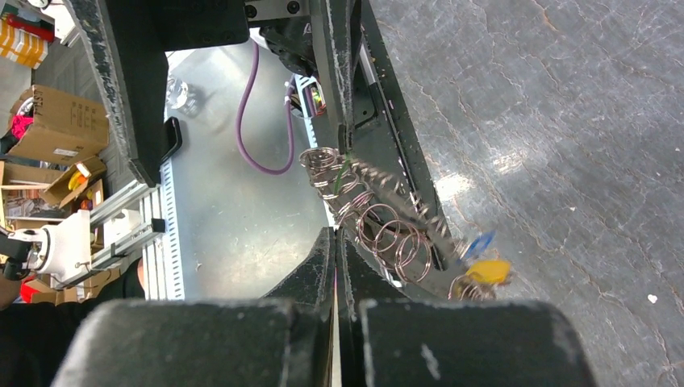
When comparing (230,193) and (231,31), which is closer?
(231,31)

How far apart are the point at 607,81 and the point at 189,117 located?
692mm

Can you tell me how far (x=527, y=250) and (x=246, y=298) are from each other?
0.412 metres

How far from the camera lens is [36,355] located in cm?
77.1

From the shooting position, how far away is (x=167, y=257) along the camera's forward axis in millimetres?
682

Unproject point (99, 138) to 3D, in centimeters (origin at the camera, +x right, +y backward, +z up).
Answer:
(-177.7, -253.7, 41.4)

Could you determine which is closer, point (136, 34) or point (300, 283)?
point (300, 283)

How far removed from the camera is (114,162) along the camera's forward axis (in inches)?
96.74

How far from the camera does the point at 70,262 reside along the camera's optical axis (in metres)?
0.777

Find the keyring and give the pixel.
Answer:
[387, 235]

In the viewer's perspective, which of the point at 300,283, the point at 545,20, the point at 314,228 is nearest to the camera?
the point at 300,283

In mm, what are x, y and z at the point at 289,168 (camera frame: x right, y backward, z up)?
(-80, -548, 40)

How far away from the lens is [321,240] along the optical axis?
12.7 cm

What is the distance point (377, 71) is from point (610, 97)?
0.277 m

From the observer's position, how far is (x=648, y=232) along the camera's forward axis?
31.4 centimetres

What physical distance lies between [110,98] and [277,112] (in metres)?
0.497

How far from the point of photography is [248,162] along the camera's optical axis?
0.603m

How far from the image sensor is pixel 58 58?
3389mm
